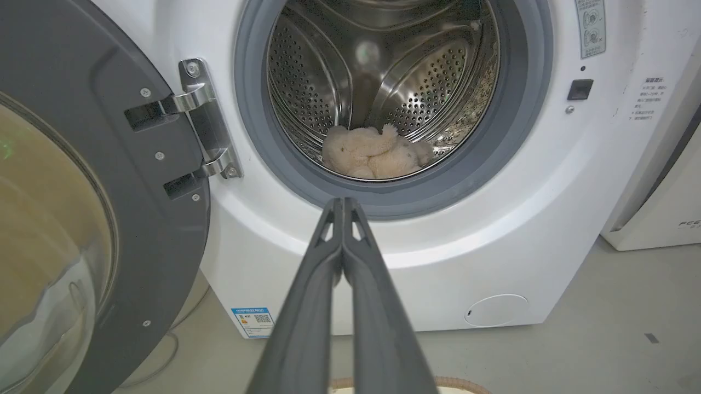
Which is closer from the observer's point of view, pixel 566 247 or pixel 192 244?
pixel 192 244

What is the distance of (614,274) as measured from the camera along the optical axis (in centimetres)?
62.2

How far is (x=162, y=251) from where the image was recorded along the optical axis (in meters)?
0.284

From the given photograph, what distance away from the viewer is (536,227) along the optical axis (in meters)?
0.370

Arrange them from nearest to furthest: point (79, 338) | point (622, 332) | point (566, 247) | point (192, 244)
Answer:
point (79, 338) → point (192, 244) → point (566, 247) → point (622, 332)

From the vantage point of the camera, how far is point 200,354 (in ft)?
1.868

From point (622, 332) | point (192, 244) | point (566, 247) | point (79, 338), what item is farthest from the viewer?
point (622, 332)

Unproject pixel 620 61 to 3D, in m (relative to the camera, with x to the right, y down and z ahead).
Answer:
(0.280, -0.133, 0.259)

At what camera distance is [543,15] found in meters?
0.246

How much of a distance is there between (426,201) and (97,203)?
0.356 metres

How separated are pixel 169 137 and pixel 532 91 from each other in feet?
1.232

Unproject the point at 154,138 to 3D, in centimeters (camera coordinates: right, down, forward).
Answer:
(-17.9, -4.9, 24.5)

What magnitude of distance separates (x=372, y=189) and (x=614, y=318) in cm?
59.7

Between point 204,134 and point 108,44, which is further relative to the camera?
point 204,134

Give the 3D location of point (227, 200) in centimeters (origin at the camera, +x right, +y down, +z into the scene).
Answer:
(-16.2, 1.3, 36.1)

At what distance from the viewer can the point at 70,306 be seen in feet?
0.585

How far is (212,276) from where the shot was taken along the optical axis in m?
0.436

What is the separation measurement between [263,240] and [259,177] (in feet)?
0.314

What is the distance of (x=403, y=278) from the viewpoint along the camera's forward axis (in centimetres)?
43.5

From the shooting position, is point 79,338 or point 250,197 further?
point 250,197

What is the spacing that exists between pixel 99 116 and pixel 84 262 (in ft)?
0.383

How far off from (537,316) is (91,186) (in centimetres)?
69.5

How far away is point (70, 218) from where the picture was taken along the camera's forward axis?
0.661ft
